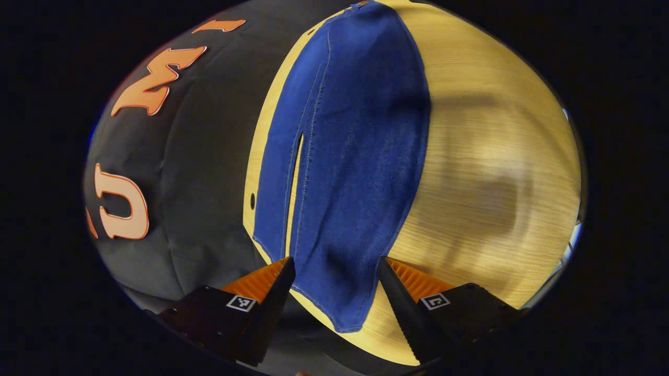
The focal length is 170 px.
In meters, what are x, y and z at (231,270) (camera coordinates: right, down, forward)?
(-0.439, 0.385, 0.542)

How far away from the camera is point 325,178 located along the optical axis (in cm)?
21.7

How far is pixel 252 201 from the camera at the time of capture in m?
0.518

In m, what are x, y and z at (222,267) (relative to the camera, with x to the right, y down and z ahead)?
(-0.470, 0.367, 0.520)

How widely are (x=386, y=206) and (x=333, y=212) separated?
0.243ft

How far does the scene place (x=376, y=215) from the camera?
152 mm

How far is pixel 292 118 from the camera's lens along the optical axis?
1.003 ft

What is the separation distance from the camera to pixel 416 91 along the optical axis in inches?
4.67

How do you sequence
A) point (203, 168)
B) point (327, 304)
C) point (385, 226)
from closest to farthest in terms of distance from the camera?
1. point (385, 226)
2. point (327, 304)
3. point (203, 168)

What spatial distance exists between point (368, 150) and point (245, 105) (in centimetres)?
59.9

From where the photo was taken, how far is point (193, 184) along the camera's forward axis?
0.430 m

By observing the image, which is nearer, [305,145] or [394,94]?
[394,94]

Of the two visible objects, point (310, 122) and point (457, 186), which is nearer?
point (457, 186)

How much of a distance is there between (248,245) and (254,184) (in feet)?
1.117

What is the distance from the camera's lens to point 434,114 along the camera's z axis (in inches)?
4.37

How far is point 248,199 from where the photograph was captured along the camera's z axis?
1.871ft

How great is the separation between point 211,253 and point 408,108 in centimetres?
78.4

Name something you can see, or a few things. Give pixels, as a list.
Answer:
- light wooden table (486,156)
